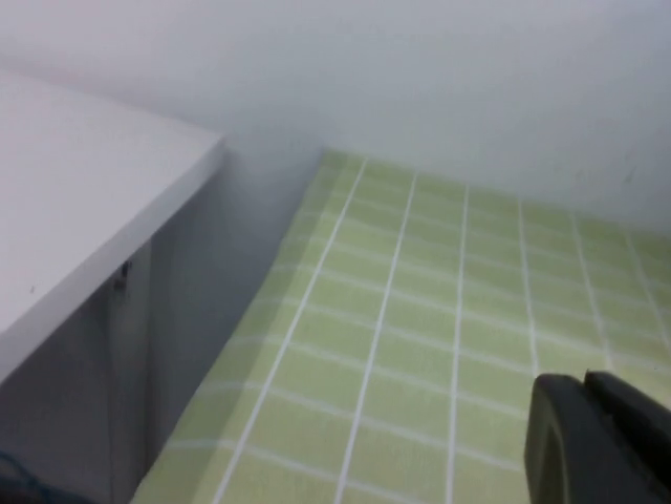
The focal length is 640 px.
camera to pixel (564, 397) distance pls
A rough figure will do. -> Approx. 10 centimeters
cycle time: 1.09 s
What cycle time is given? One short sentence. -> The cycle time is 1.09 s.
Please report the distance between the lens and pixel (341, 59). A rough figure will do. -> Approx. 55 centimeters
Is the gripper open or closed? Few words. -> Looks closed
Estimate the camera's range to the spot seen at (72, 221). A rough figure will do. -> Approx. 43 centimeters
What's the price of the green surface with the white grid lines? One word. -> Unknown
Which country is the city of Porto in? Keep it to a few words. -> Porto is in Portugal
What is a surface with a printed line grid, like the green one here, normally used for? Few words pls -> Aligning or measuring things
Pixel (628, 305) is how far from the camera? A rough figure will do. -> Approx. 45 centimeters
